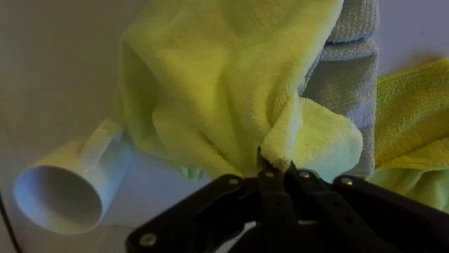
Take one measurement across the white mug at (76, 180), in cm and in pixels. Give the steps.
Actual size ≈ 8.0 cm
Edge pixels: (58, 148), (100, 219)
Size in pixels = √((100 - 58)² + (219 - 148)²) = 82 px
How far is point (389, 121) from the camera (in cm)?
29.3
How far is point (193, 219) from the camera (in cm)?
9.4
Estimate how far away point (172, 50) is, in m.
0.18
